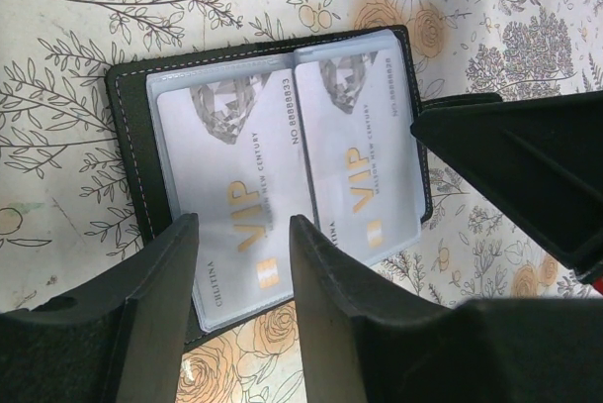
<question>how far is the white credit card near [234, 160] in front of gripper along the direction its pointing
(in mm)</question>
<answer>roughly 20 mm</answer>
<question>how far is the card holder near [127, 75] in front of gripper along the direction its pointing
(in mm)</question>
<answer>roughly 31 mm</answer>
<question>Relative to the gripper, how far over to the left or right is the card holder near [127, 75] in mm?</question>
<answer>38 mm left</answer>
